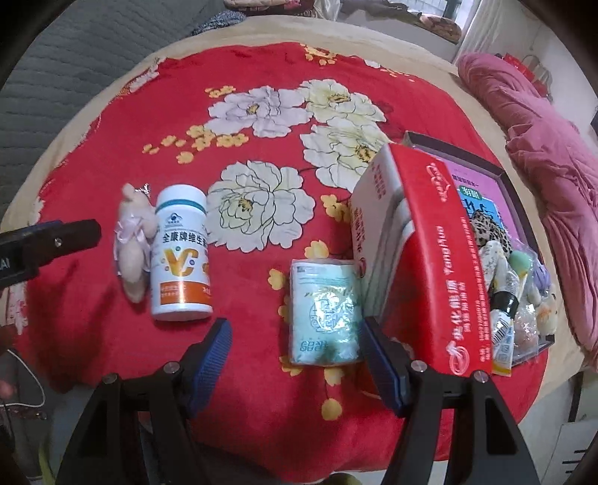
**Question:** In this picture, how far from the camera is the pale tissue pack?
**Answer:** 15.3cm

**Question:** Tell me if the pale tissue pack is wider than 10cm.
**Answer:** No

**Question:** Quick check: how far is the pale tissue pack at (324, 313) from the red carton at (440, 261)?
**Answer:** 8.3cm

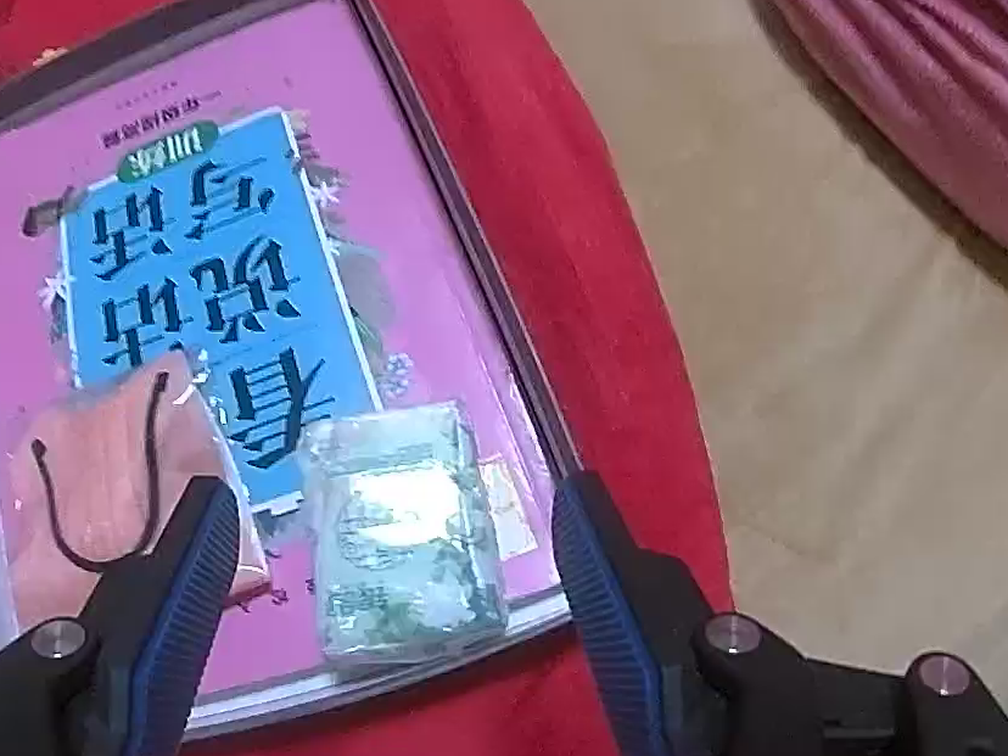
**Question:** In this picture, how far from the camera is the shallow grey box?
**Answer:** 25.6cm

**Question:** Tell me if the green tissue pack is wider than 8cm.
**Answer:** No

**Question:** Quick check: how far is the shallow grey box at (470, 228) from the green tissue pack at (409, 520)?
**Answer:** 10.2cm

